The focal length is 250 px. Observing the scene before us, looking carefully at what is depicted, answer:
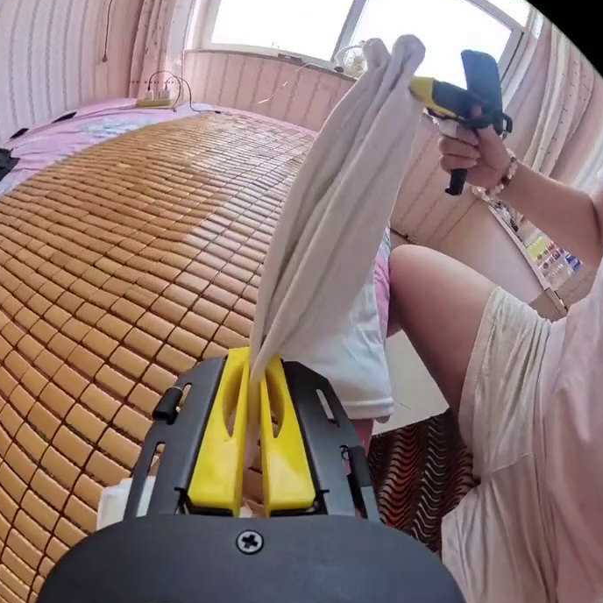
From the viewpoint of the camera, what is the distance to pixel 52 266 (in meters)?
0.216

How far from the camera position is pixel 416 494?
0.299m

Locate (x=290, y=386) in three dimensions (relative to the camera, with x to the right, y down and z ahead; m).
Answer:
(-0.004, 0.033, 0.092)

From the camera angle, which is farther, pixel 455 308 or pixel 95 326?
pixel 455 308

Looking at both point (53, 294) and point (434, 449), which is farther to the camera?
point (434, 449)

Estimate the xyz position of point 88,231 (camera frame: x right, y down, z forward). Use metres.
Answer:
(-0.303, -0.120, 0.273)

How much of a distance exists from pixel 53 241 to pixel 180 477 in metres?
0.405

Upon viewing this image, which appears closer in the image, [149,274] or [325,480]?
[325,480]

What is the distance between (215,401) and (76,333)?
0.219 meters

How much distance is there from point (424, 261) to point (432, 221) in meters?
1.583

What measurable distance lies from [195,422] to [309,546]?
5.2 cm

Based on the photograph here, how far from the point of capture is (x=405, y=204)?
1733 millimetres

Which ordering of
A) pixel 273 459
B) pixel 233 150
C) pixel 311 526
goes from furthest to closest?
1. pixel 233 150
2. pixel 273 459
3. pixel 311 526

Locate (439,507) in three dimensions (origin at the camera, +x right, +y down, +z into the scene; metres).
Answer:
(0.220, 0.280, 0.249)

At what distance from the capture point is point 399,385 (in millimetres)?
1041

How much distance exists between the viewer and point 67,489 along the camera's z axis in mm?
95

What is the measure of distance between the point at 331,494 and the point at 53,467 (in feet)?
0.745

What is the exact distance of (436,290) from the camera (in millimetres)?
394

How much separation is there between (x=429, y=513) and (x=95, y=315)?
51.7 centimetres

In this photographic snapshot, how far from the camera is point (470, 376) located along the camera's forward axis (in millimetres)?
289

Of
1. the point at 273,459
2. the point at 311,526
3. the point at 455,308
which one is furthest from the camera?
the point at 455,308

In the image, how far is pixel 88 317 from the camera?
19.6 cm

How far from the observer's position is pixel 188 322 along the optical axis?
0.771 feet
